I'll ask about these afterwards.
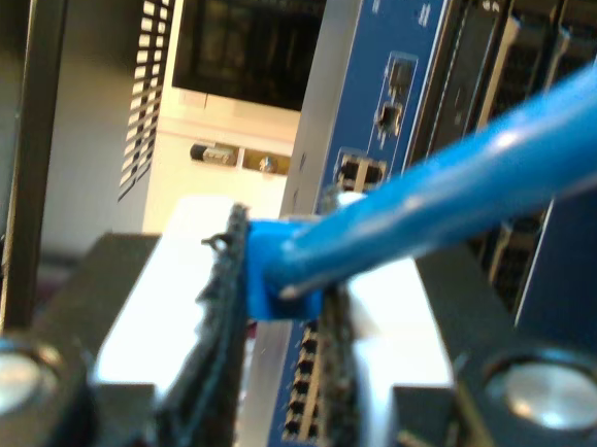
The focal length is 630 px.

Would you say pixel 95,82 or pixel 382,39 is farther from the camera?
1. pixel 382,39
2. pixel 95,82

2

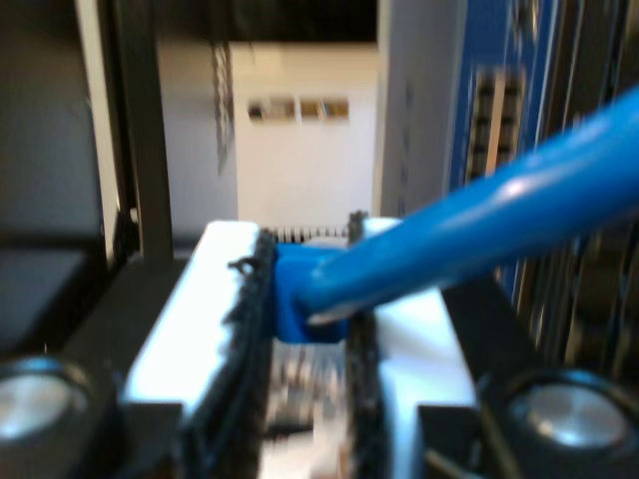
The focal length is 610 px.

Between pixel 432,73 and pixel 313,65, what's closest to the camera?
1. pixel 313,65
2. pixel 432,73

2

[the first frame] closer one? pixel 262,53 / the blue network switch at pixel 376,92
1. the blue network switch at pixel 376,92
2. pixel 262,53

1

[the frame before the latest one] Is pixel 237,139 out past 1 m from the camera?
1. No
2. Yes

2

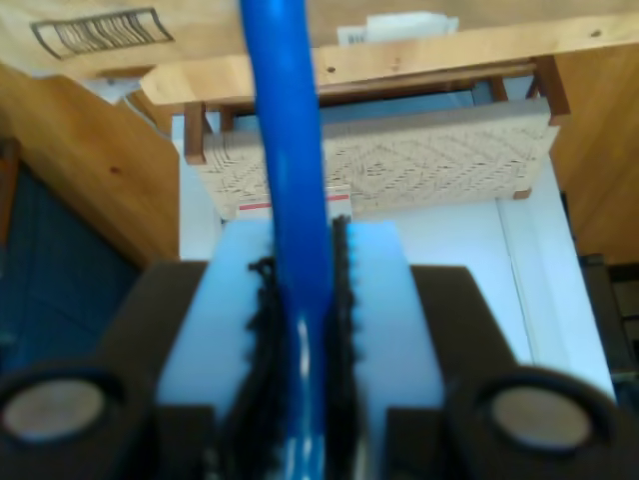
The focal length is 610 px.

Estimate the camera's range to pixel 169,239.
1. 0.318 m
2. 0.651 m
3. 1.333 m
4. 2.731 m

4

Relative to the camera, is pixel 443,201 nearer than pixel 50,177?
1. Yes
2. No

1

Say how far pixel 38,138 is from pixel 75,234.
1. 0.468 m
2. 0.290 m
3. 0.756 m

1

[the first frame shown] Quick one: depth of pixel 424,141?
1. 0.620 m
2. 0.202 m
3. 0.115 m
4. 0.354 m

4

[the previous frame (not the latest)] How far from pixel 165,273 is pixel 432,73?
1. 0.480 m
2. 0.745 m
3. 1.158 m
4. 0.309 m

4

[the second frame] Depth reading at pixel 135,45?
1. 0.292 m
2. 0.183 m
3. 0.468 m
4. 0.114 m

1

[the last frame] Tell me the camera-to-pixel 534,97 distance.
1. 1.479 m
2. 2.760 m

1

